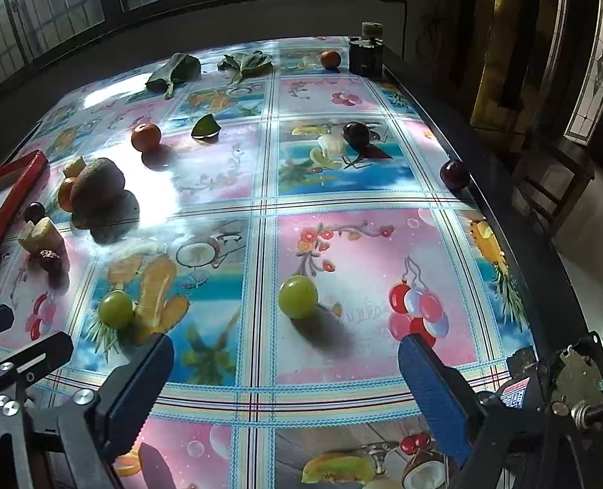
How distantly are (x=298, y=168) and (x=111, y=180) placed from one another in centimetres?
17.1

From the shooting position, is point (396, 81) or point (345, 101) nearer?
point (345, 101)

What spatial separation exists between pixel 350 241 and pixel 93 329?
7.51 inches

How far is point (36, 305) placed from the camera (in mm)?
171

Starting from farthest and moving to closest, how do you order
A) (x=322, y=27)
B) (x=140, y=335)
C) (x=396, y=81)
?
(x=322, y=27), (x=396, y=81), (x=140, y=335)

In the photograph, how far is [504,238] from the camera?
18.7cm

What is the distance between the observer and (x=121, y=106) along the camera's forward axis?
1.335 ft

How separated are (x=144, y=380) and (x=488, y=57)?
55.02 inches

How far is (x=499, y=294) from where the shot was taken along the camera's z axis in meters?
0.17

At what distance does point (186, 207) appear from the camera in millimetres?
231

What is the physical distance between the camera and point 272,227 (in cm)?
21.2

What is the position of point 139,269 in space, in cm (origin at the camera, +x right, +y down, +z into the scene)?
(-11.8, 1.7, 19.2)

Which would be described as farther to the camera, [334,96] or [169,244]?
[334,96]

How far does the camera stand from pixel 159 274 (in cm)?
18.9

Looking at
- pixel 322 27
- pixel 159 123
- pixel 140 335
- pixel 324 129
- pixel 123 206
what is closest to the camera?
pixel 140 335

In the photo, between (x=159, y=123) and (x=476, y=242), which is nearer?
(x=476, y=242)

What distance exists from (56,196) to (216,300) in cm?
27.3

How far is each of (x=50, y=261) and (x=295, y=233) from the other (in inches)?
8.23

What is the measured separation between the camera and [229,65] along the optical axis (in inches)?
18.04

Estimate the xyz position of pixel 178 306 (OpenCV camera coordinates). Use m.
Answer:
(-0.078, 0.039, 0.173)

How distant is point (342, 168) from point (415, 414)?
0.650ft

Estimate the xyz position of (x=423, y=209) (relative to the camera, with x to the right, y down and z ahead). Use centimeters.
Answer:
(9.6, -2.8, 21.8)

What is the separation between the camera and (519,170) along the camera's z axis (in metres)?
1.20
